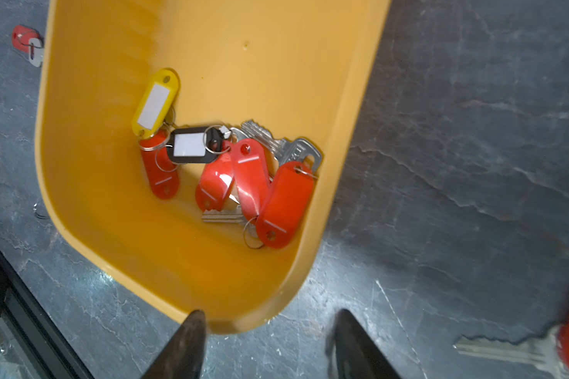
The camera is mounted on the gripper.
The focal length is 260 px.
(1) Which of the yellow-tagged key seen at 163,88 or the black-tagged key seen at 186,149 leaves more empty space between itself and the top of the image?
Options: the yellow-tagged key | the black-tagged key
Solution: the black-tagged key
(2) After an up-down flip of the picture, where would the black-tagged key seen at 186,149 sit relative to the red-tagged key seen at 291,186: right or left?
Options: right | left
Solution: left
